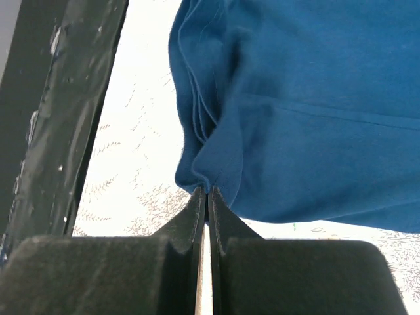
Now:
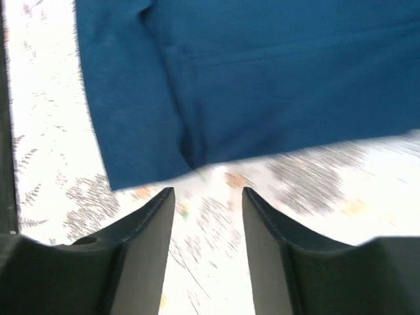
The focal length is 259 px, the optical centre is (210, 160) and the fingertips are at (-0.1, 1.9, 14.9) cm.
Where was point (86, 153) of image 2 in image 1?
[173, 162]
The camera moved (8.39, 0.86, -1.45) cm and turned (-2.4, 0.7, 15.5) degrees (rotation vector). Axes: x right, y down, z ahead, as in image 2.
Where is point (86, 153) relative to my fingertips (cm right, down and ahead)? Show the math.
Same point in image 1: (173, 162)
Lens distortion: small
Corrected for the turn = (173, 162) rotated by (2.4, -0.7, -15.5) degrees = (170, 162)
Parallax in x = 170 - 86 = 84 px
Pixels from centre = 170 - 210 = -40 px
Depth = (focal length * move right - pixels from centre * move ahead) / parallax = (259 * 8.39 - (-40) * (-1.45)) / 84 = (2173.01 - 58) / 84 = 2115.01 / 84 = 25.2 cm
Right of the camera = (x - centre x) * depth / focal length = (86 - 210) * 25.2 / 259 = -12.1 cm
Down from the camera = (y - centre y) * depth / focal length = (153 - 160) * 25.2 / 259 = -0.7 cm
From the fingertips = (right, down, depth) - fingertips = (-12.1, -0.7, 25.2) - (-0.1, 1.9, 14.9) = (-12.0, -2.6, 10.3) cm
If I closed now, would that point be between the fingertips? no
